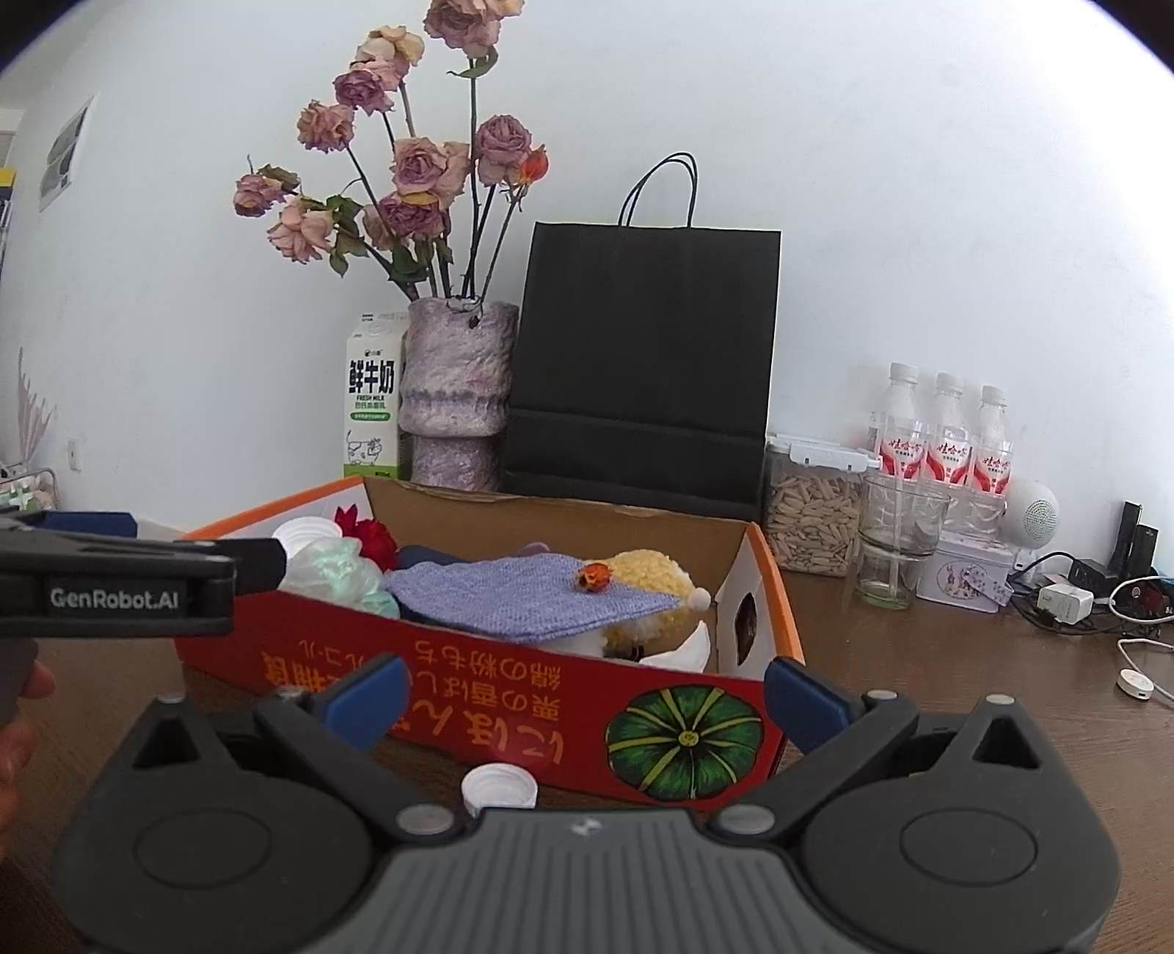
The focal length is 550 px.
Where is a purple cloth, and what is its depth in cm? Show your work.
Pixel: (515, 597)
Opposite edges: (408, 608), (642, 590)
Span in pixels = √((642 - 408)² + (608 - 590)²) = 235 px
Physical span ≈ 10.8 cm
Depth = focal length · physical span / span in pixels = 550 · 10.8 / 235 = 25.3 cm
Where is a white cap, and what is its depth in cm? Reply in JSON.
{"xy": [499, 783], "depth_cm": 20.0}
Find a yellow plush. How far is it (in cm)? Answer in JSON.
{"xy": [650, 571], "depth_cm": 29.2}
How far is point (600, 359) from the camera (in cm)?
50.7
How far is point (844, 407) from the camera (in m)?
0.557
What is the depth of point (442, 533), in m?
0.440
